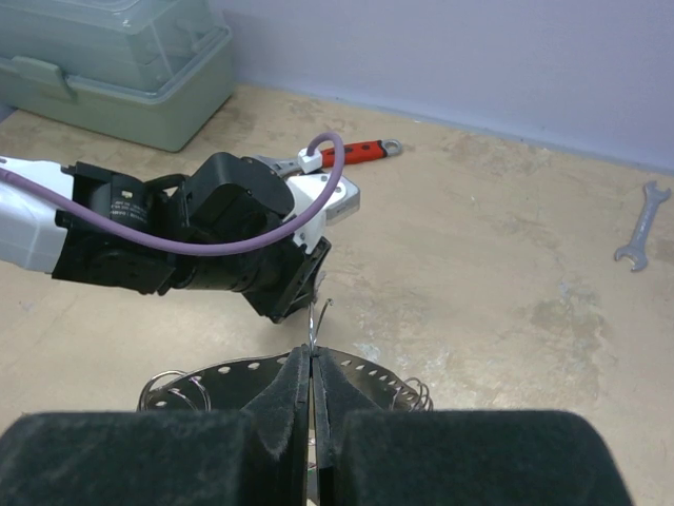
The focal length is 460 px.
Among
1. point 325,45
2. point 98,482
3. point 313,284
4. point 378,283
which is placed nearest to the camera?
point 98,482

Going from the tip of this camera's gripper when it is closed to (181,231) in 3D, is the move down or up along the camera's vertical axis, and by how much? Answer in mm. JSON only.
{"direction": "up", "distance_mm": 43}

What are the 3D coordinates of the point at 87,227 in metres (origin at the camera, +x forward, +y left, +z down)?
(0.287, 0.161, -0.017)

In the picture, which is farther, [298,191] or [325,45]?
[325,45]

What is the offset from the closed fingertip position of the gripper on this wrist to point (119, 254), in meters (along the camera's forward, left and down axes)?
(0.154, 0.139, -0.027)

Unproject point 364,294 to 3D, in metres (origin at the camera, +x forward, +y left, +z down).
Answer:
(0.562, -0.033, 0.051)

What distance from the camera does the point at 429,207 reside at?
0.646 metres

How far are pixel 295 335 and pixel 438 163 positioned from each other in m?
0.350

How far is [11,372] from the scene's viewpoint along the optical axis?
19.92 inches

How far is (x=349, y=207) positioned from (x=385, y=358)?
7.30 inches

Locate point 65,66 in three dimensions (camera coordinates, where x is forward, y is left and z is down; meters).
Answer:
(0.654, 0.399, -0.274)

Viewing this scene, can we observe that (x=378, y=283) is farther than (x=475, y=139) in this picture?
No

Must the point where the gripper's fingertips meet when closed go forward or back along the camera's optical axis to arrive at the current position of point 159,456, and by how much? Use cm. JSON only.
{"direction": "back", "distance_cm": 11.6}

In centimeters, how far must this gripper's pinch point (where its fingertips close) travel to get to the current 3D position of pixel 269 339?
39.4

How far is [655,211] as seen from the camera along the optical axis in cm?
63.6

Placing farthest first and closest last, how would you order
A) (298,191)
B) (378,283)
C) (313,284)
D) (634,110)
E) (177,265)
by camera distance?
(634,110) > (378,283) > (313,284) > (298,191) > (177,265)

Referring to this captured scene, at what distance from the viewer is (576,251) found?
597 mm

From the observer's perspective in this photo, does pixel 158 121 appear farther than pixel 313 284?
Yes

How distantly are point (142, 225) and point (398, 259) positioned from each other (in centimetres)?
35.4

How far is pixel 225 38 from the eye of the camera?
72.5cm

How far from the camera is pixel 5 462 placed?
31 millimetres

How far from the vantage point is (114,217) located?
0.299 meters

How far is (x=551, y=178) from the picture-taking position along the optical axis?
67.7 centimetres

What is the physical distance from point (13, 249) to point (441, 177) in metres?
0.550

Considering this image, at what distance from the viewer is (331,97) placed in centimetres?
80.6

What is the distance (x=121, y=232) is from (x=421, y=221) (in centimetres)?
42.7

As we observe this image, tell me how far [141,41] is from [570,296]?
0.625 metres
